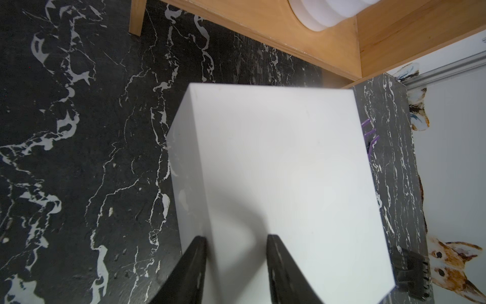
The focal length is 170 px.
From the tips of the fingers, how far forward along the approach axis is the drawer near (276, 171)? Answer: That'd be 2.9 cm.
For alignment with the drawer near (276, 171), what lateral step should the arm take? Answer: About 2.5 cm to the right, I think.
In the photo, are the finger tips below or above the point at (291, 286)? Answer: The finger tips appear above the point at (291, 286) in the photo.
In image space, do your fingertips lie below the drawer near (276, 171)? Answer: Yes.
